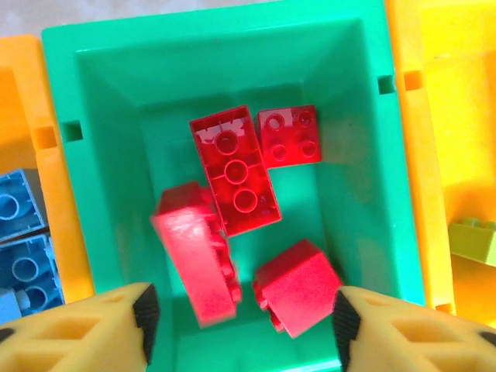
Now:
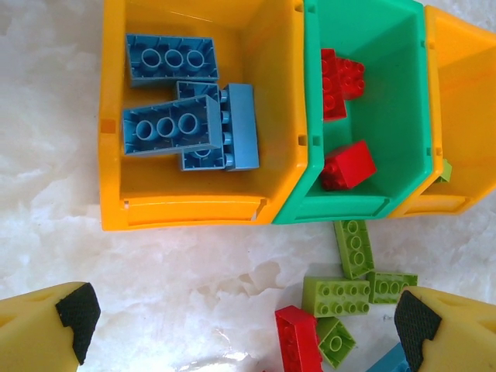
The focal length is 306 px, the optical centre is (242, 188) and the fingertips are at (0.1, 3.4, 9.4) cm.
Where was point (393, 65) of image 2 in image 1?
[346, 123]
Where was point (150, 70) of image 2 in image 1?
out of view
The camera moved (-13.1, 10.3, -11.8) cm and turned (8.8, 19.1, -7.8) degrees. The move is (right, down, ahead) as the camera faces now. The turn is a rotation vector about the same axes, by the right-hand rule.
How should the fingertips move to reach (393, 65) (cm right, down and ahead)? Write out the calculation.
Match in image 1: (346, 123)
Lens distortion: small
Without the rotation = (346, 123) rotated by (-8.8, -19.1, 7.8) degrees = (244, 180)
Parallax in x = 244 - 393 = -149 px
Pixels from centre = 244 - 242 = 2 px
Depth = (focal length × move right - pixels from centre × move ahead) / parallax = (306 × (-13.1) - 2 × (-11.8)) / (-149) = (-4008.6 - (-23.6)) / (-149) = -3985 / (-149) = 26.7 cm
Right of the camera = (x - centre x) × depth / focal length = (393 - 242) × 26.7 / 306 = 13.2 cm
Down from the camera = (y - centre y) × depth / focal length = (65 - 188) × 26.7 / 306 = -10.7 cm
From the fingertips = (right, down, depth) - fingertips = (13.2, -10.7, 26.7) - (0.1, 3.4, 9.4) = (13.1, -14.1, 17.3) cm
Between the fingers? no
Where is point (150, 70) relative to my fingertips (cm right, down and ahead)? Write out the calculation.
Match in image 1: out of view, so can't triangulate
Depth ≈ 21.0 cm
Right of the camera = (x - centre x) × depth / focal length = (150 - 242) × 21.0 / 306 = -6.3 cm
Down from the camera = (y - centre y) × depth / focal length = (70 - 188) × 21.0 / 306 = -8.1 cm
From the fingertips = (right, down, depth) - fingertips = (-6.3, -8.1, 21.0) - (0.1, 3.4, 9.4) = (-6.4, -11.5, 11.6) cm
Between the fingers? no
